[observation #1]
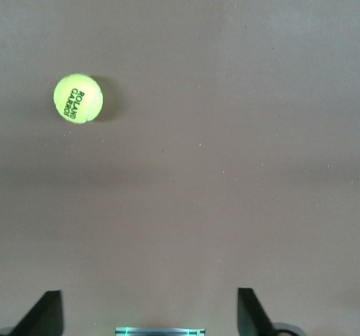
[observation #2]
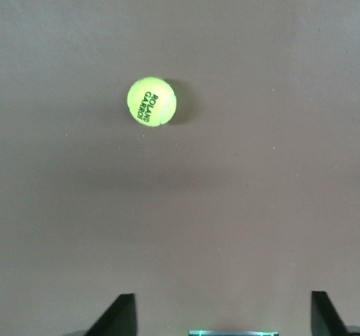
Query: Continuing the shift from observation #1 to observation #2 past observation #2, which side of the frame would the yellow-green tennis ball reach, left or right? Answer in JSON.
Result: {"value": "right"}
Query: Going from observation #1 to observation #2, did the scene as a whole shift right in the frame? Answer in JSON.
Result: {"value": "yes"}
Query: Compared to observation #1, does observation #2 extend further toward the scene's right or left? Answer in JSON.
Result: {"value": "left"}
